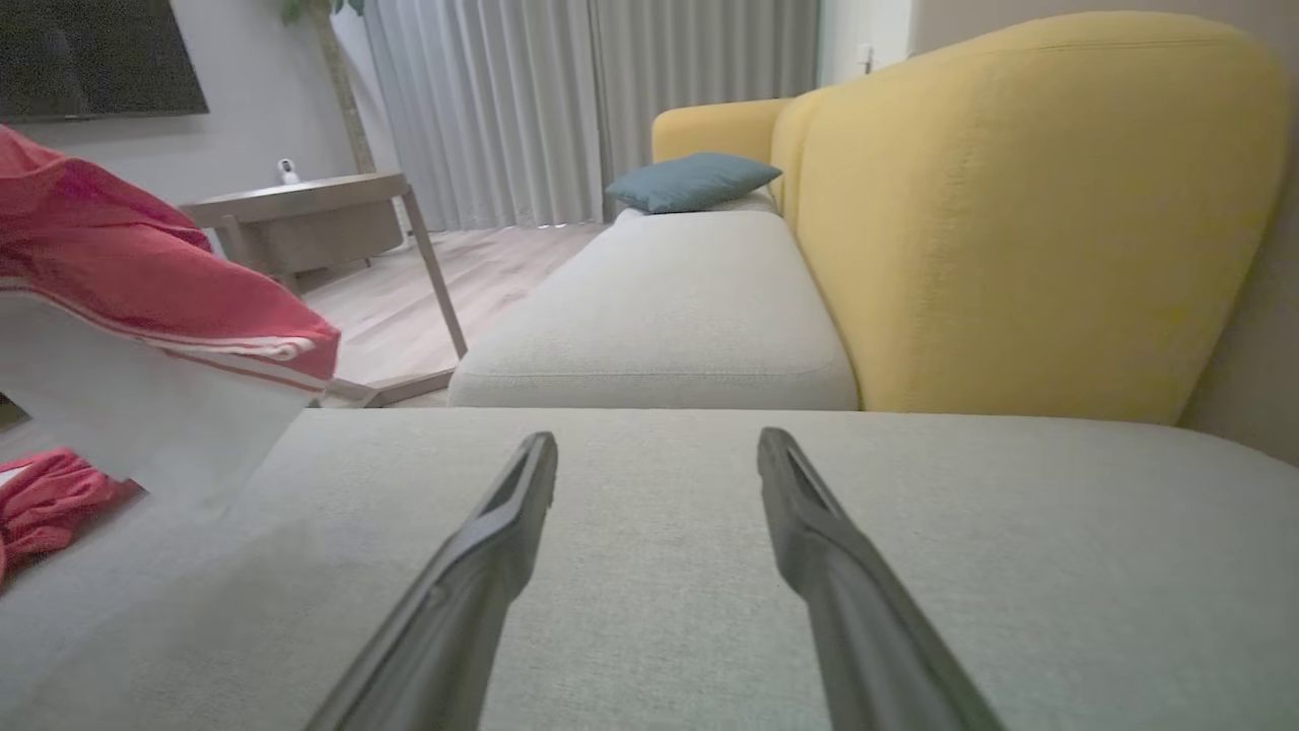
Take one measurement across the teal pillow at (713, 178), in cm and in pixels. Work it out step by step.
Physical span ≈ 51.0 cm
Endpoints: (622, 201), (767, 165)
Apparent span = sqrt((767 - 622)^2 + (201 - 165)^2) = 149 px
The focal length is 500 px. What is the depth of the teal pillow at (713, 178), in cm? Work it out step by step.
Distance from the camera = focal length * physical span / apparent span = 500 * 51.0 / 149 = 171.1 cm
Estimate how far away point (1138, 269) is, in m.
0.433
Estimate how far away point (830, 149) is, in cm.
97.5
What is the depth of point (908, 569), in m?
0.277
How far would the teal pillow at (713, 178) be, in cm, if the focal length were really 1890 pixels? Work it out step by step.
Distance from the camera = focal length * physical span / apparent span = 1890 * 51.0 / 149 = 646.9 cm
